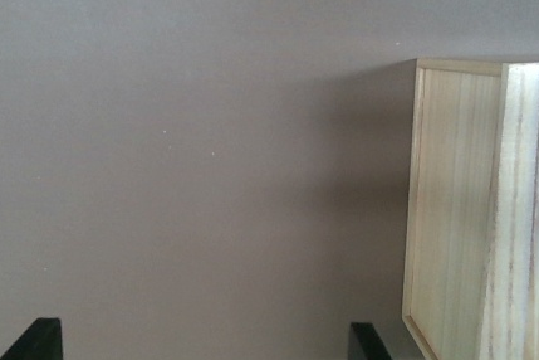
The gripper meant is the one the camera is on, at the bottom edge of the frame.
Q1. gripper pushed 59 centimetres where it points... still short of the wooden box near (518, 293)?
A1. nope

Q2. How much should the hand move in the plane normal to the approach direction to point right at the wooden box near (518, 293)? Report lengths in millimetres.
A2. right: 256, down: 71

